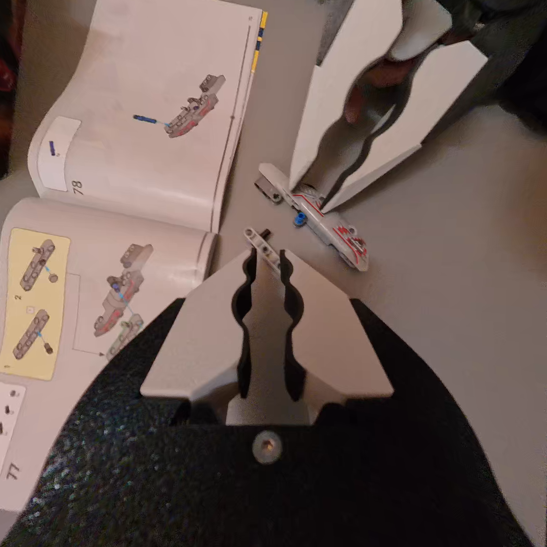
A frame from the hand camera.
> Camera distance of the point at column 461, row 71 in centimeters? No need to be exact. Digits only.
12
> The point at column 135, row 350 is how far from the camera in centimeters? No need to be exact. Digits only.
7
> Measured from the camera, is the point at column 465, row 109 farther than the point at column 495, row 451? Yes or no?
No.
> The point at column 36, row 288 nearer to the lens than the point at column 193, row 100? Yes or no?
Yes.
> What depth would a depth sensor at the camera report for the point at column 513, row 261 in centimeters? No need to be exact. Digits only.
20
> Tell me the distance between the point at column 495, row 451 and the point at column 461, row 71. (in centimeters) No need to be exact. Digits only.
24
